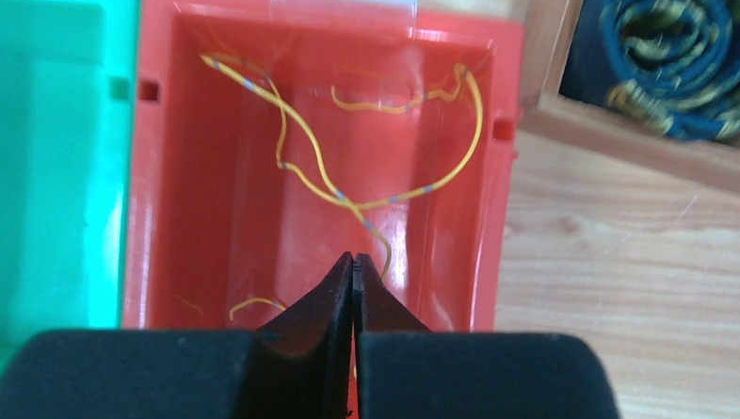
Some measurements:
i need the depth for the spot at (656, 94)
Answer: Roughly 16.8 cm.
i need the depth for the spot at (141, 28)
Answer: Roughly 12.1 cm.
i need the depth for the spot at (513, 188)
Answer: Roughly 20.9 cm.
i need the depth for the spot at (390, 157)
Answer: Roughly 20.3 cm.
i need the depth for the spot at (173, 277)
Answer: Roughly 13.6 cm.
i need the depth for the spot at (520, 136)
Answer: Roughly 20.8 cm.
